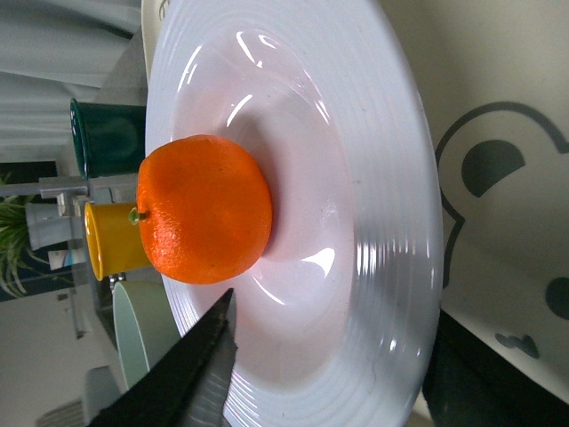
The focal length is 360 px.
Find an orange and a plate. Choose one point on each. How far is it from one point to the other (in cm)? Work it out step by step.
Orange: pixel (204, 206), depth ≈ 15.3 cm
Plate: pixel (364, 304), depth ≈ 9.7 cm
Difference in the image plane ≈ 6.3 cm
Depth difference = 15.3 − 9.7 = 5.6 cm
Total distance = √(difference in the image plane² + depth difference²) = √(6.3² + 5.6²) = 8.4 cm
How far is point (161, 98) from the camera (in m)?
0.210
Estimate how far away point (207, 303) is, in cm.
22.1
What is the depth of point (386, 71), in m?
0.081
